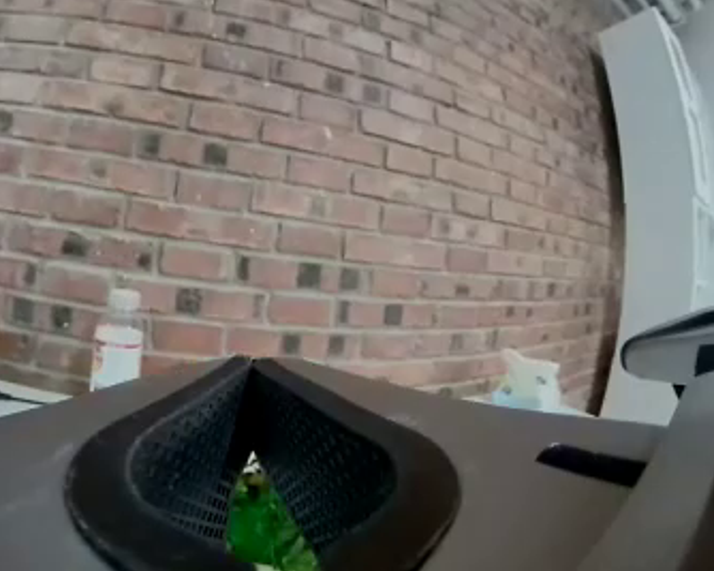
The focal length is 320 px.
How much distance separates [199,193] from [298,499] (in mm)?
448

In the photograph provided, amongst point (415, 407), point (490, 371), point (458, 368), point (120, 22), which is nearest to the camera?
point (415, 407)

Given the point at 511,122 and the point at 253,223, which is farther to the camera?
the point at 511,122

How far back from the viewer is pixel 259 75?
1.467 feet

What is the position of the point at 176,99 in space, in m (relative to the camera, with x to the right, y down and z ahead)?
(-0.266, -0.284, 0.385)

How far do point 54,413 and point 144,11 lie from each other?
60.7 centimetres

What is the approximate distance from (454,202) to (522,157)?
29.1 centimetres

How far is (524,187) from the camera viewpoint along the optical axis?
81.3cm

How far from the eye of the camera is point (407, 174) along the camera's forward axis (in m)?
0.620

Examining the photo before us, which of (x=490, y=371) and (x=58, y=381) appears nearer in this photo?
(x=58, y=381)

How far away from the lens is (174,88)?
379 mm

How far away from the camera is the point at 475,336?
2.529 feet

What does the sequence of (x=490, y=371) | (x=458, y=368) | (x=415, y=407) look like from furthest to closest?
(x=490, y=371) → (x=458, y=368) → (x=415, y=407)

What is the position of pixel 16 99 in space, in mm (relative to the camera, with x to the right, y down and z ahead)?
(-500, -262, 249)

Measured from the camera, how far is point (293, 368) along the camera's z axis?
0.109 meters

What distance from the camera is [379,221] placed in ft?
1.969

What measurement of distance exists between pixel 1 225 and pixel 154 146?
27.8 centimetres

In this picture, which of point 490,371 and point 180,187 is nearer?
point 180,187

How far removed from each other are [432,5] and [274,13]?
42.2 centimetres

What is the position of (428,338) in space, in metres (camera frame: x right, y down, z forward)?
(0.144, 0.108, 0.698)

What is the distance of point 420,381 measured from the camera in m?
0.704

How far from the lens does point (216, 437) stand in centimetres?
9.2

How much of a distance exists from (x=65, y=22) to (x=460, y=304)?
3.060 feet
